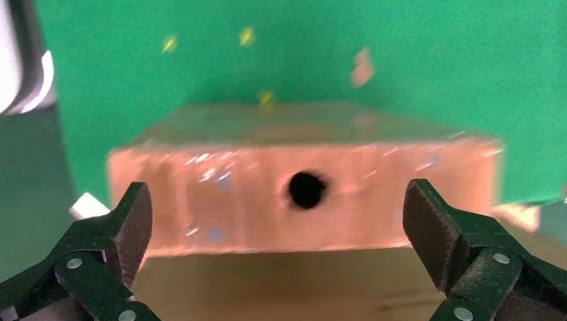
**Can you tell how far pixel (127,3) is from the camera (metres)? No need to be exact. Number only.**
0.37

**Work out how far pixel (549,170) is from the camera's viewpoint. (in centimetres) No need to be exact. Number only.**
42

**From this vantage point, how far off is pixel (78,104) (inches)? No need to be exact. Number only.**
15

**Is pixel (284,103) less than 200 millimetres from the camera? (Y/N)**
N

